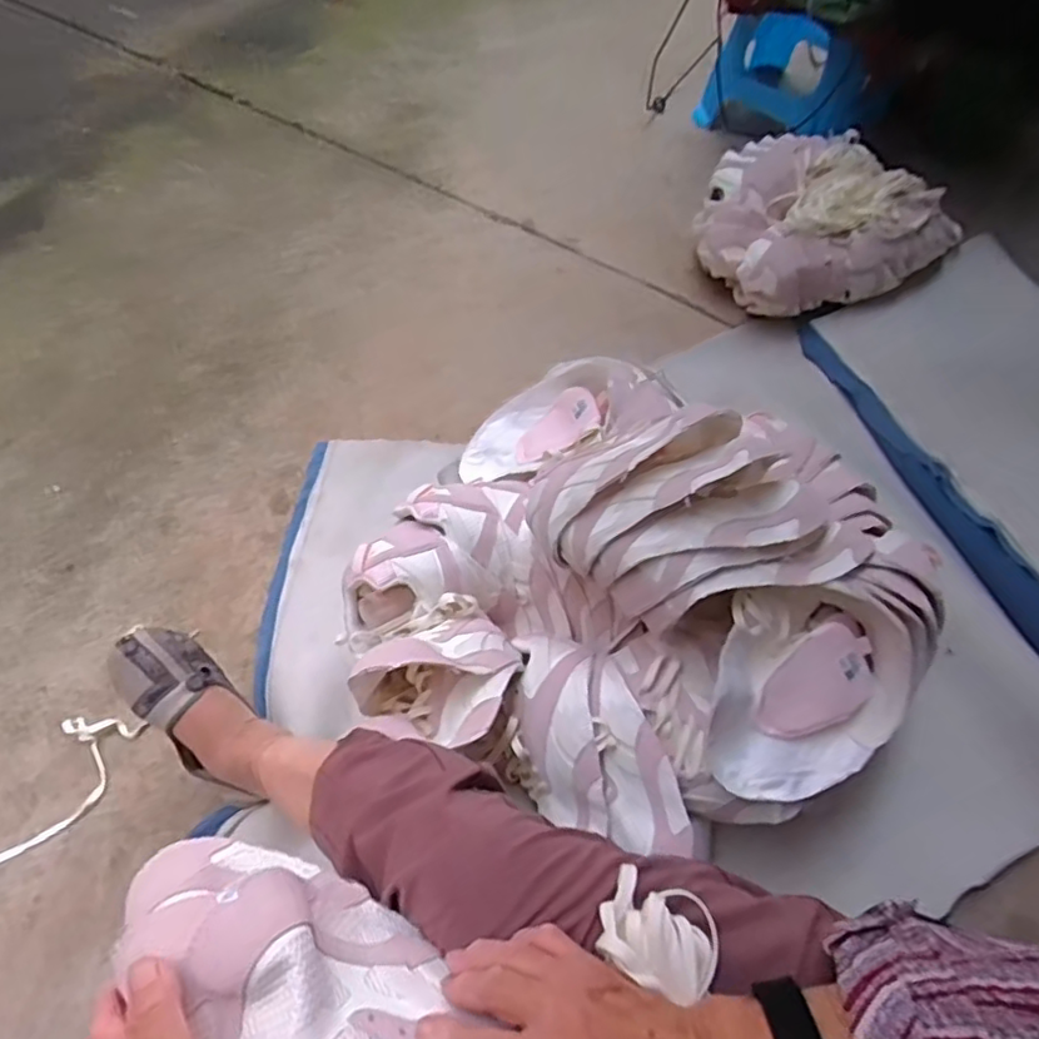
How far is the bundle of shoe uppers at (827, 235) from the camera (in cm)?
119.3
